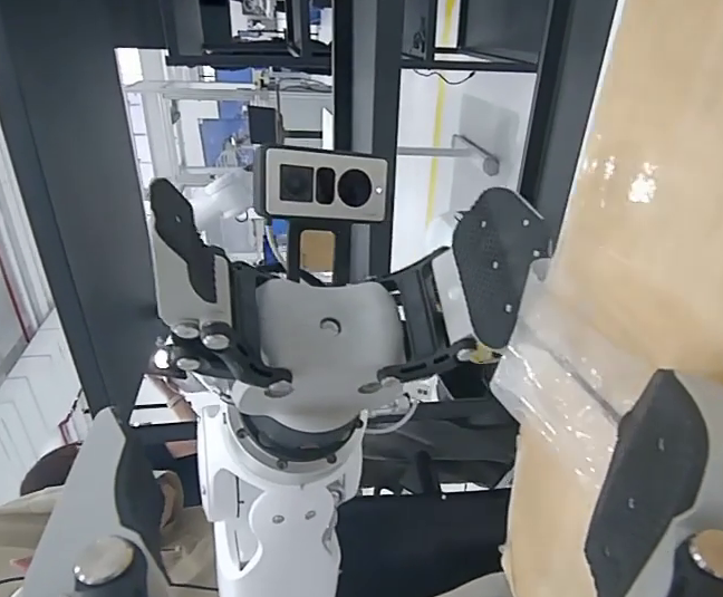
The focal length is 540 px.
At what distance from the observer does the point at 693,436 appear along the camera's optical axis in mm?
76

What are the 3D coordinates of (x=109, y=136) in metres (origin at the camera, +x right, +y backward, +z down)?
(-0.309, -0.703, -0.195)

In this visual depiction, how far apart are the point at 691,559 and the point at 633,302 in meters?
0.074

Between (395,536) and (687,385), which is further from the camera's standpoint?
(395,536)

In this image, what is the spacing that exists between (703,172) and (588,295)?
0.049 meters

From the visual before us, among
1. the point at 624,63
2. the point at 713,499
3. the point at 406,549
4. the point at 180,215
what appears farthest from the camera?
the point at 406,549

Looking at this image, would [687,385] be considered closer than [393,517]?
Yes

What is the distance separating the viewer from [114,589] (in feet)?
0.240

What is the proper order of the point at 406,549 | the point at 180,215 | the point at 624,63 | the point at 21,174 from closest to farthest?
the point at 624,63, the point at 180,215, the point at 21,174, the point at 406,549

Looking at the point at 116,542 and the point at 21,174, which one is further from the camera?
the point at 21,174

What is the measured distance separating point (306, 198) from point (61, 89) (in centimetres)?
43.2

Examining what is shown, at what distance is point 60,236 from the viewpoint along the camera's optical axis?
544 mm

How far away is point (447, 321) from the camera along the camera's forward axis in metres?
0.206

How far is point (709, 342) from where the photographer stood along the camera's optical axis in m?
0.103

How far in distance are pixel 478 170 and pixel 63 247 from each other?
4.384ft

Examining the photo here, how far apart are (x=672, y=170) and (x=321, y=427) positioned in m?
0.177

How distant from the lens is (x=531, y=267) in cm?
17.9

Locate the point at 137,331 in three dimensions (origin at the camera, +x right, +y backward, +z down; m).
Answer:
(-0.300, -0.751, 0.049)

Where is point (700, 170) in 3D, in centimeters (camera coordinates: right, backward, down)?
(6.8, -10.4, -2.6)

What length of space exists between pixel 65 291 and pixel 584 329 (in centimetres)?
55.0

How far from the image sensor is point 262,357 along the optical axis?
0.202 m

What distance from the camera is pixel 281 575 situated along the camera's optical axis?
1.086ft

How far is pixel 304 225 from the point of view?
283 mm
